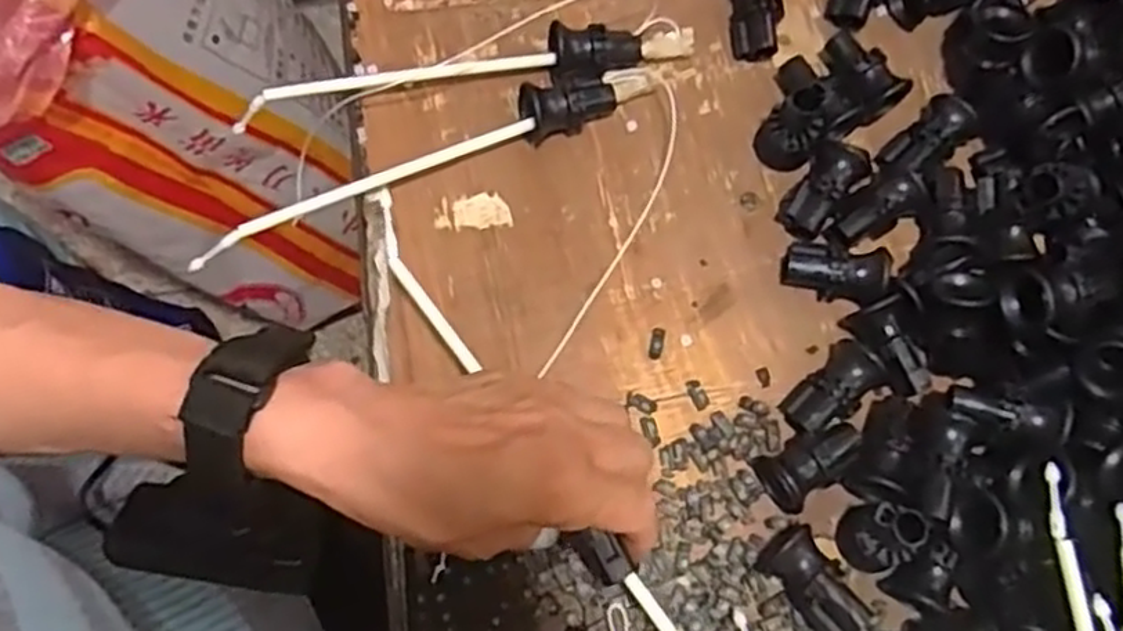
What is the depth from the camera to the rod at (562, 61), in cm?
46.2
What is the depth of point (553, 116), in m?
0.437
